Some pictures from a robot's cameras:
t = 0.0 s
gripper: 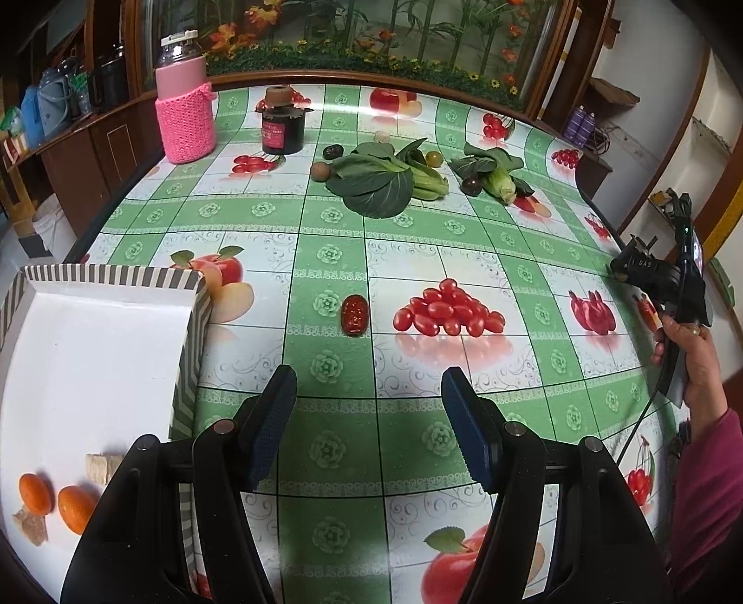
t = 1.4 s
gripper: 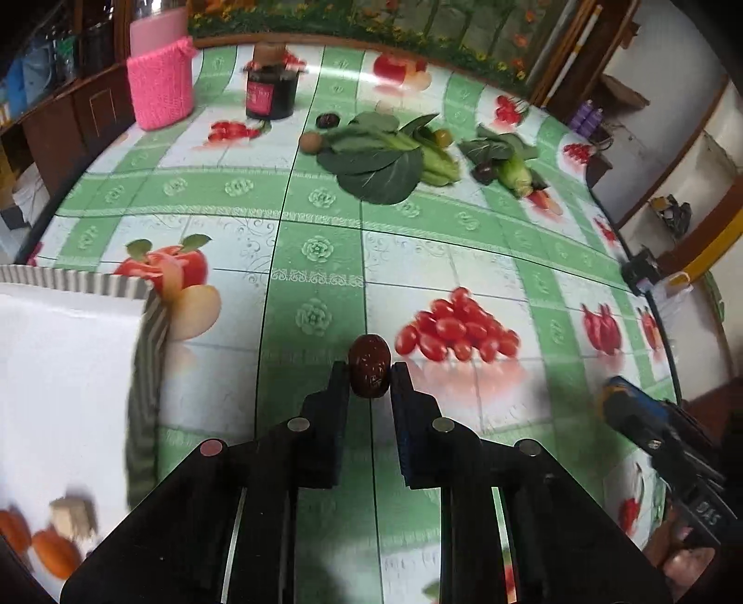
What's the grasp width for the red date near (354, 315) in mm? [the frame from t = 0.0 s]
19 millimeters.
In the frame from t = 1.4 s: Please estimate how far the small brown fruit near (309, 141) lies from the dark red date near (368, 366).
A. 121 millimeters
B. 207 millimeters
B
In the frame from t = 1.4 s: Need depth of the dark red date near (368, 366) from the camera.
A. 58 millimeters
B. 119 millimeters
B
